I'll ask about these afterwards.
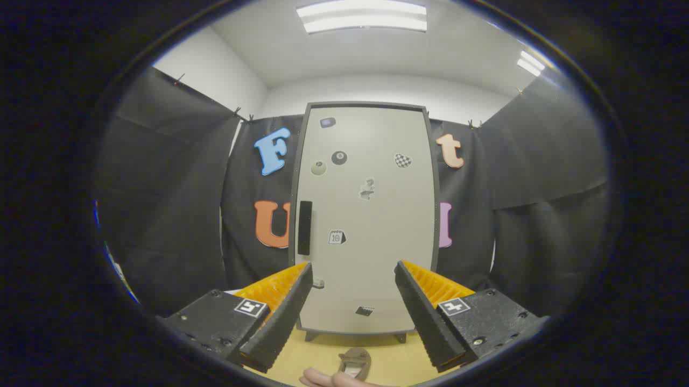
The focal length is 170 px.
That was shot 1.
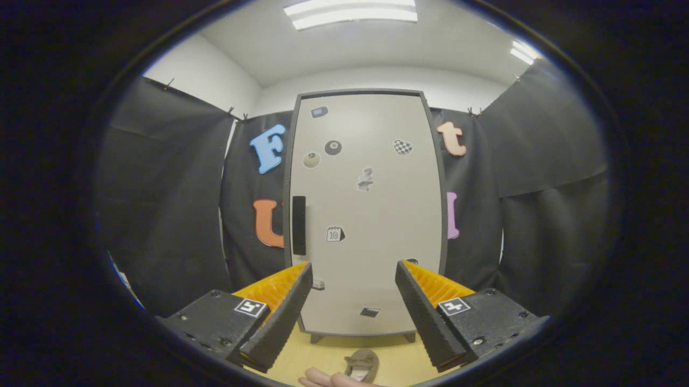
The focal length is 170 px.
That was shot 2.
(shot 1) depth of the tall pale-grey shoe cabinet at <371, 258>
16 inches
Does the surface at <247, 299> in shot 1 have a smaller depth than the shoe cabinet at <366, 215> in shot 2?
yes
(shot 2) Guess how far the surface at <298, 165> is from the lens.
17 inches
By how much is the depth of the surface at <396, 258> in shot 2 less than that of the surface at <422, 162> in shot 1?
3 inches
